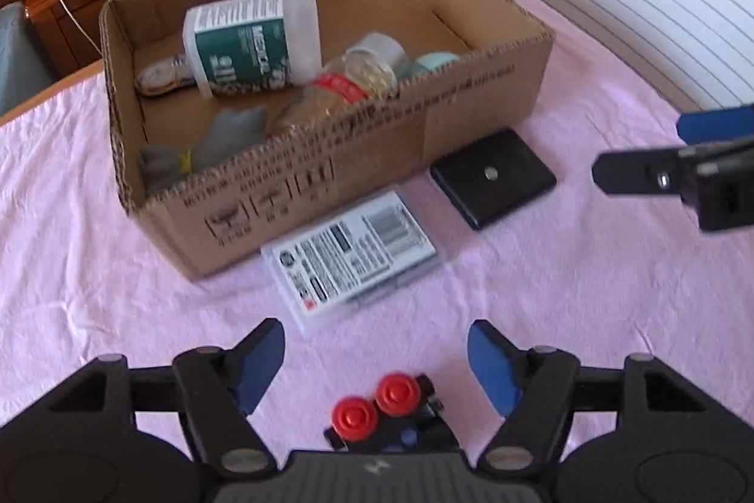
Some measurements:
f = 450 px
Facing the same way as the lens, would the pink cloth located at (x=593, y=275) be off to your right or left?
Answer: right
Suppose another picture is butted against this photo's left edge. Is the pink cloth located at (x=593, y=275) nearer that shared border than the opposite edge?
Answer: no
